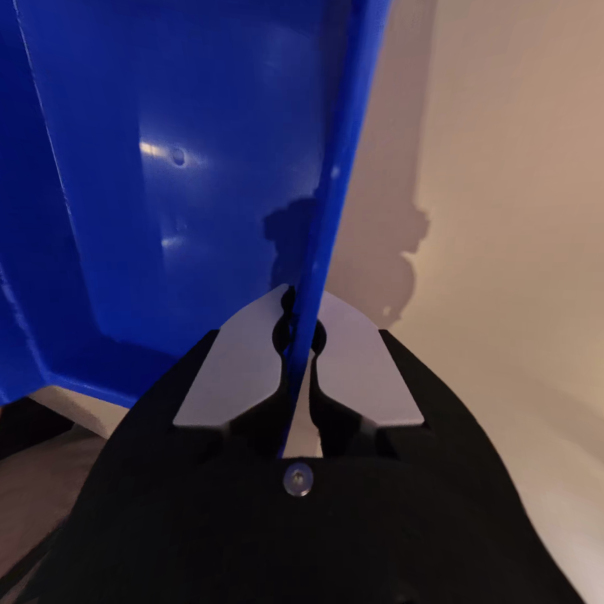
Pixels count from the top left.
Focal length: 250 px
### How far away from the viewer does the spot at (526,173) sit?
12.6 centimeters

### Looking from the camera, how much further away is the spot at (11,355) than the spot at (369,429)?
10.9 centimeters

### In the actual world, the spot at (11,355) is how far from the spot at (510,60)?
32.8 centimeters

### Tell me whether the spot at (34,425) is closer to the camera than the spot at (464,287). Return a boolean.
false

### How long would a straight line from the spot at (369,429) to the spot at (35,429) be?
55.6 centimeters

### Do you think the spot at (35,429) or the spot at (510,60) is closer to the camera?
the spot at (510,60)

